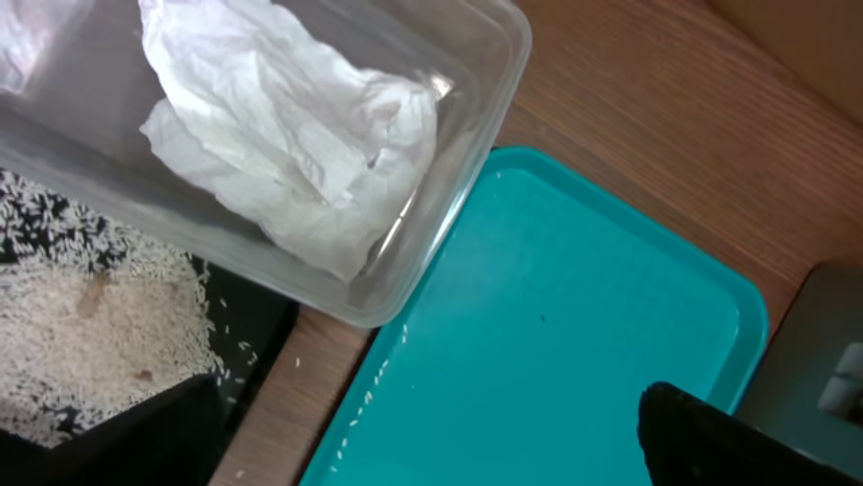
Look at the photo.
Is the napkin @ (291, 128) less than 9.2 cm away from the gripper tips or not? No
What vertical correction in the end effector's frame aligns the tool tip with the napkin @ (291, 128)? Up 2.2 cm
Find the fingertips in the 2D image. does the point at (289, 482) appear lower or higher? Lower
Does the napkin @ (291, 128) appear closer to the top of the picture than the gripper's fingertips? Yes
